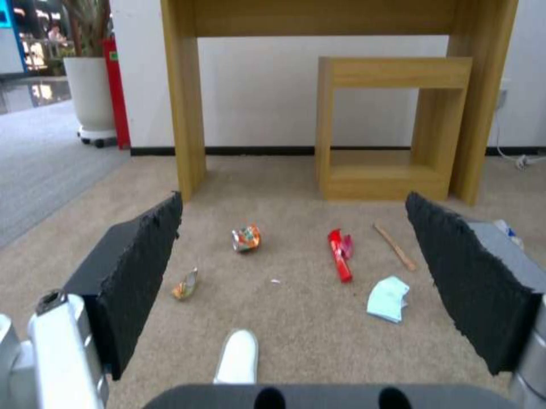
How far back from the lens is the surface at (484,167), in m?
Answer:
That's 1.64 m.
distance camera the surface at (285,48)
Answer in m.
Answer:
The depth is 1.69 m.
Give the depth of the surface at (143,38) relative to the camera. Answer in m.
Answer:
Roughly 1.67 m.
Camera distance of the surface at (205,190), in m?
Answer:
I'd estimate 1.40 m.
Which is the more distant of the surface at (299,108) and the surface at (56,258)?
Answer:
Farther: the surface at (299,108)
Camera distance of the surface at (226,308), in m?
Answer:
0.76 m from the camera.
